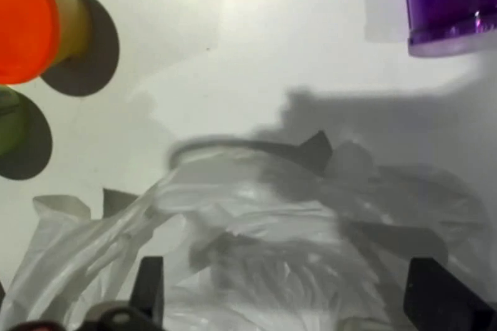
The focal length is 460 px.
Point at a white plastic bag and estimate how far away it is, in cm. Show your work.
Position in the image: (288, 242)
Opposite edges: (19, 268), (487, 253)
Size in pixels = sqrt((487 - 19)^2 + (268 - 253)^2) = 468 px
Real size ≈ 23.1 cm
Depth = focal length * real size / size in pixels = 460 * 23.1 / 468 = 22.7 cm
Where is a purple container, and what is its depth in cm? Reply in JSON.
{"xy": [457, 10], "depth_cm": 16.9}
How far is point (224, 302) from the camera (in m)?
0.264
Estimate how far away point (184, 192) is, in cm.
22.7
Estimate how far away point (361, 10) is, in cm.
20.7
